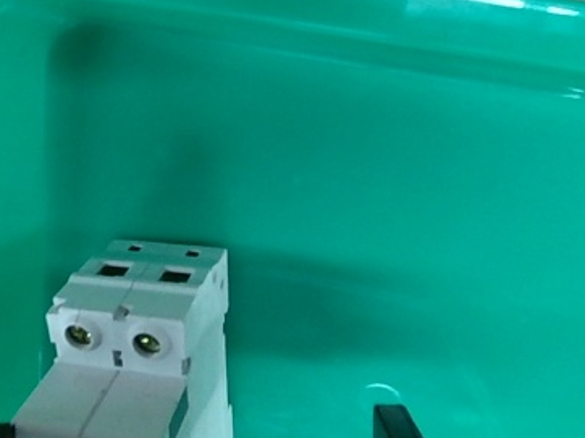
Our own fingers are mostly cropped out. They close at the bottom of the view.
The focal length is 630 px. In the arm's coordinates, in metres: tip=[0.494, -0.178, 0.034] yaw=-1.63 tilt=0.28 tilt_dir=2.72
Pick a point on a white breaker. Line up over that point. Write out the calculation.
White breaker: at (128, 430)
Where the gripper would land: (193, 419)
Offset right in the picture: about -0.011 m
Offset up in the picture: about 0.015 m
Picture right, in the arm's axes = (cos(yaw), sin(yaw)) = (cos(-1.63), sin(-1.63)) = (-0.059, -0.998)
Picture up, in the arm's axes = (-sin(yaw), cos(yaw)) = (0.998, -0.059)
Move = offset right * picture right + offset up * picture up = -0.011 * (-0.059, -0.998) + 0.015 * (0.998, -0.059) = (0.016, 0.010) m
Goal = tip + move = (0.494, -0.178) + (0.016, 0.010) = (0.510, -0.168) m
Length of the move = sqrt(0.016^2 + 0.010^2) = 0.019 m
Lined up already (within 0.02 m)? 0.019 < 0.02, so yes
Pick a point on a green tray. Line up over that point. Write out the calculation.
Green tray: at (488, 204)
Where the gripper would land: (193, 419)
Offset right in the picture: about 0.078 m
Offset up in the picture: about 0.049 m
Picture right, in the arm's axes = (cos(yaw), sin(yaw)) = (cos(-1.63), sin(-1.63)) = (-0.059, -0.998)
Picture up, in the arm's axes = (-sin(yaw), cos(yaw)) = (0.998, -0.059)
Move = offset right * picture right + offset up * picture up = 0.078 * (-0.059, -0.998) + 0.049 * (0.998, -0.059) = (0.044, -0.081) m
Goal = tip + move = (0.494, -0.178) + (0.044, -0.081) = (0.538, -0.259) m
Length of the move = sqrt(0.044^2 + (-0.081)^2) = 0.092 m
Lined up already (within 0.02 m)? 0.092 >= 0.02, so no
